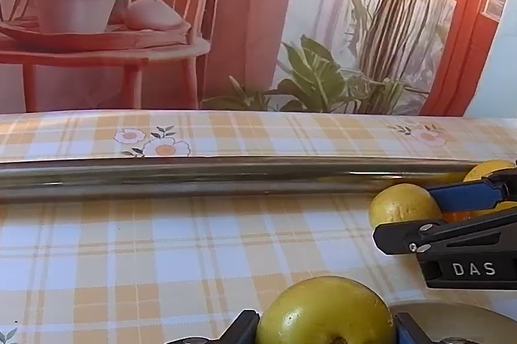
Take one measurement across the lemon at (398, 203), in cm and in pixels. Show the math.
True size: about 4.2 cm
Edge pixels: (369, 208), (433, 199)
Size in the image = sqrt((433 - 369)^2 + (208 - 199)^2) = 65 px
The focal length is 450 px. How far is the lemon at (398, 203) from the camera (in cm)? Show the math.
Depth = focal length * true size / size in the image = 450 * 4.2 / 65 = 29.1 cm
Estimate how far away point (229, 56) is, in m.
0.67
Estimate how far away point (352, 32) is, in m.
0.69
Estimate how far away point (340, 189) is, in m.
0.34
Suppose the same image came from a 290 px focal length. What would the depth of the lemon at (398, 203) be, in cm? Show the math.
Depth = focal length * true size / size in the image = 290 * 4.2 / 65 = 18.7 cm
